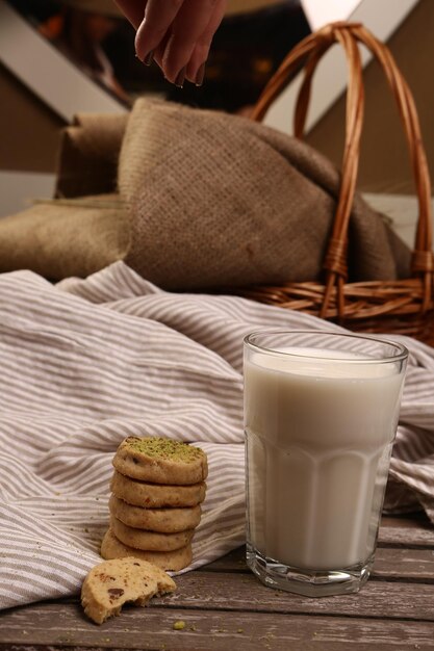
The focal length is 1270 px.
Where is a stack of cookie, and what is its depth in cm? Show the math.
Position in the image: (155, 501)
Edges: (146, 560), (166, 439)
Span in pixels = √((166 - 146)² + (560 - 439)²) = 123 px
Actual span ≈ 6.4 cm
Distance = focal length · actual span / span in pixels = 1270 · 6.4 / 123 = 66.1 cm
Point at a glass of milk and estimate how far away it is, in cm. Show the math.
Position in the image: (317, 456)
Edges: (309, 595), (326, 333)
Span in pixels = √((326 - 309)² + (595 - 333)²) = 263 px
Actual span ≈ 13.7 cm
Distance = focal length · actual span / span in pixels = 1270 · 13.7 / 263 = 66.2 cm
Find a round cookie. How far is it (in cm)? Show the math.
Position in the image: (160, 461)
Edges: (115, 454), (207, 467)
Span in pixels = √((207 - 115)² + (467 - 454)²) = 93 px
Actual span ≈ 4.8 cm
Distance = focal length · actual span / span in pixels = 1270 · 4.8 / 93 = 65.5 cm
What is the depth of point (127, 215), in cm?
92.5
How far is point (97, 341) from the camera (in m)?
0.855
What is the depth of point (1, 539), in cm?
66.2
